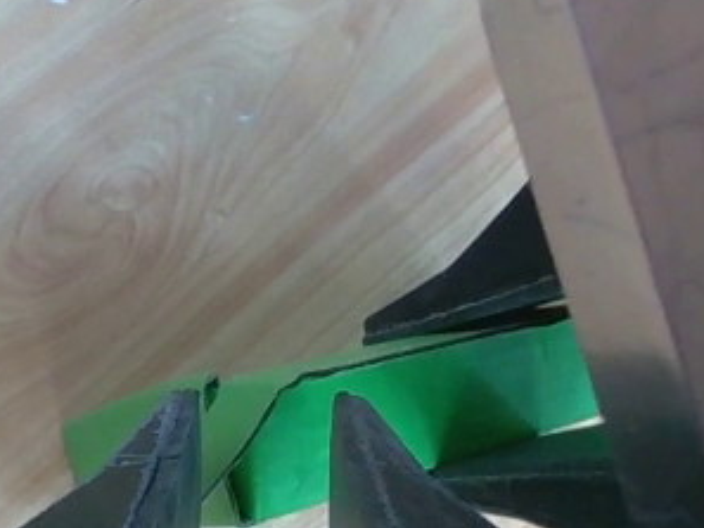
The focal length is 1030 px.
[INFO] the surface at (x=271, y=477) distance from viewpoint: 0.161 m
[INFO] measured distance the surface at (x=271, y=477) to the surface at (x=228, y=197): 0.112 m
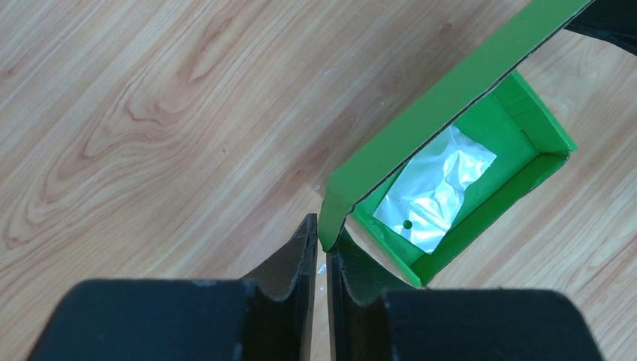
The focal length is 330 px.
[INFO] the surface at (x=435, y=116) distance from viewpoint: 0.099 m
[INFO] measured distance the surface at (x=435, y=116) to the surface at (x=312, y=193): 0.124 m
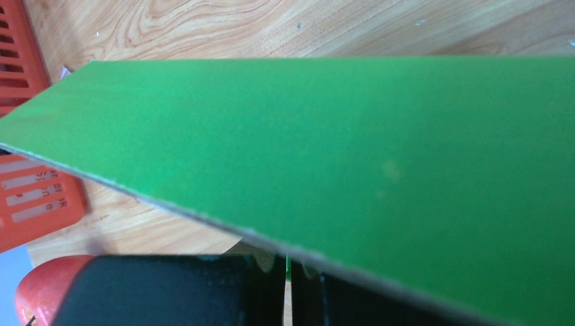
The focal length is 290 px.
[INFO] the surface at (x=95, y=253) distance from viewpoint: 0.317 m
[INFO] measured distance the surface at (x=130, y=202) to the surface at (x=32, y=195): 0.094 m
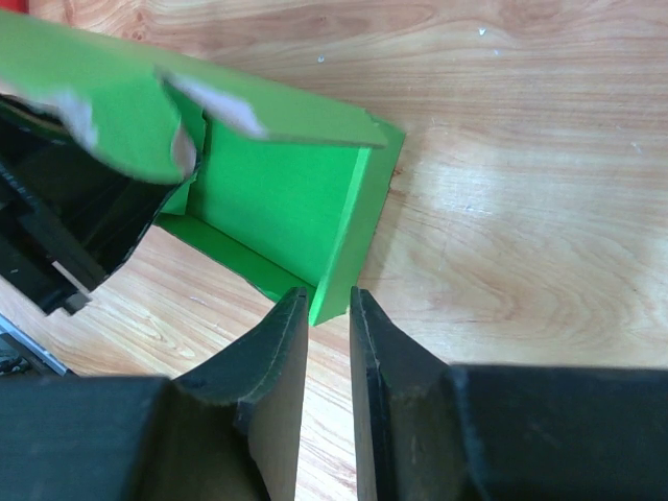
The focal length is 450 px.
[INFO] the surface at (x=48, y=288) distance from viewpoint: 0.166 m
[INFO] measured distance the surface at (x=484, y=358) to the surface at (x=613, y=130): 0.086 m
